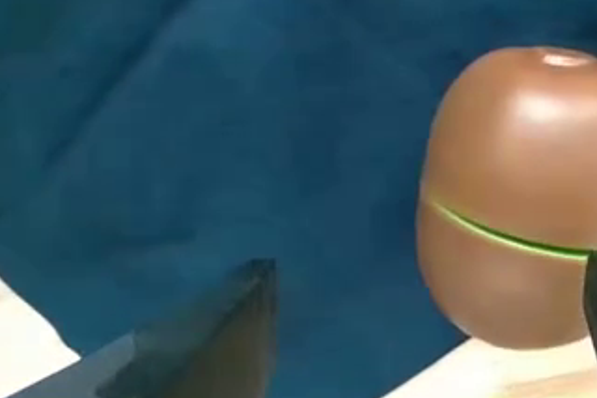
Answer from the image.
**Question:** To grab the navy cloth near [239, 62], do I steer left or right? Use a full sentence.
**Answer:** With respect to the fingers, the navy cloth near [239, 62] is located on the left.

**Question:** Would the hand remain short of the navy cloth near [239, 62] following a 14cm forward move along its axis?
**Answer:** no

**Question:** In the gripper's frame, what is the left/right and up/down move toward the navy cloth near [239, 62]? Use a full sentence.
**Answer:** To line the gripper up with the navy cloth near [239, 62] in its own frame, it should move 4.6cm left and 2.9cm up.

